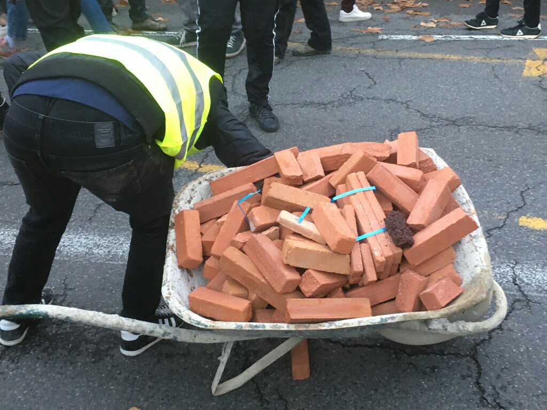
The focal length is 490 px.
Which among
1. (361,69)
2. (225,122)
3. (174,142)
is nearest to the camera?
(174,142)

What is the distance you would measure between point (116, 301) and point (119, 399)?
0.67 metres

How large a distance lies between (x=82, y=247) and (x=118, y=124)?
1.78 meters

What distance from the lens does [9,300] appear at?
253 centimetres

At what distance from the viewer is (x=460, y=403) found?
2258 millimetres

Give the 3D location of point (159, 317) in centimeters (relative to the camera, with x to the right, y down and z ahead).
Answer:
(-60, 60, 258)

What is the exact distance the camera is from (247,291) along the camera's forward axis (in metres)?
2.18

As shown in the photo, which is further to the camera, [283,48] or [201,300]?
[283,48]

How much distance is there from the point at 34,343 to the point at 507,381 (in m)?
2.45

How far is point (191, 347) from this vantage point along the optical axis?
8.50 ft

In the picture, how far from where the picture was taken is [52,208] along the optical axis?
230 cm

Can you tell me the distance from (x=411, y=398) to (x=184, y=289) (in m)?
1.18

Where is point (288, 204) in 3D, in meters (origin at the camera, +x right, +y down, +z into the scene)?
(0.07, 0.00, 2.28)

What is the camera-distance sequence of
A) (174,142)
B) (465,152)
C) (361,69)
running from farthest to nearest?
(361,69) → (465,152) → (174,142)

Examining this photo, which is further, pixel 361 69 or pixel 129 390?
pixel 361 69

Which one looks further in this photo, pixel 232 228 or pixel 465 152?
pixel 465 152

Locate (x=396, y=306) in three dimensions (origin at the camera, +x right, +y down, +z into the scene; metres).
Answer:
(0.53, 0.43, 2.07)

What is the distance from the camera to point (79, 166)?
1.86m

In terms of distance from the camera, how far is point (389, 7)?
7.72 meters

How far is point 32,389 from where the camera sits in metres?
2.43

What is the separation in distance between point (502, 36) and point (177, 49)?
18.5 feet

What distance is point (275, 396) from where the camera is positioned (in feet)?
7.69

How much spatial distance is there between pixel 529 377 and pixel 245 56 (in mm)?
4861
